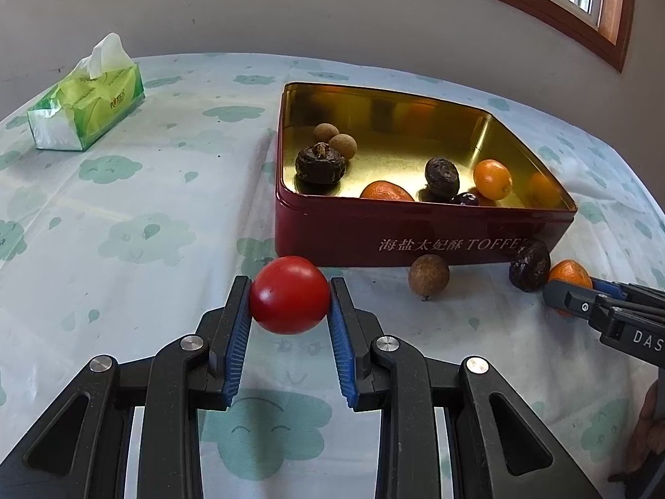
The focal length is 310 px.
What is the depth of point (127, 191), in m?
0.222
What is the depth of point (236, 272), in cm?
17.3
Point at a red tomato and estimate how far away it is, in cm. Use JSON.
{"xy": [290, 294], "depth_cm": 10.4}
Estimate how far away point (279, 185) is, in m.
0.156
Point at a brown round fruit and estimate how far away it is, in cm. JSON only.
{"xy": [428, 276], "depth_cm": 15.6}
